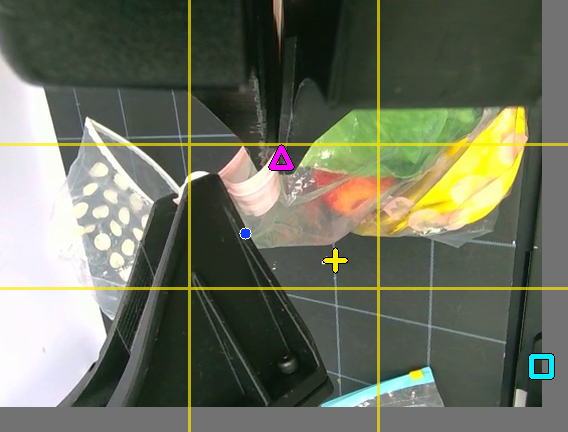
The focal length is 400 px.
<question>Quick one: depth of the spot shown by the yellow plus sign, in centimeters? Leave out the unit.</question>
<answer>46.0</answer>
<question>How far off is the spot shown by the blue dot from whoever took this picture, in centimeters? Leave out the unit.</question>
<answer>14.2</answer>
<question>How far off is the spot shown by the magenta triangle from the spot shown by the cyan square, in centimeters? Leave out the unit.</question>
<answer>38.8</answer>
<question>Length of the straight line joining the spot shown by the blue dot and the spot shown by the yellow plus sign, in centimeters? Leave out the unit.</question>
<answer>33.4</answer>
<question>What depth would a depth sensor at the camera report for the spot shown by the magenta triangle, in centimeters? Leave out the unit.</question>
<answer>12.1</answer>
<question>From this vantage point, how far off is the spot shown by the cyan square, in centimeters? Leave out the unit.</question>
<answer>36.4</answer>
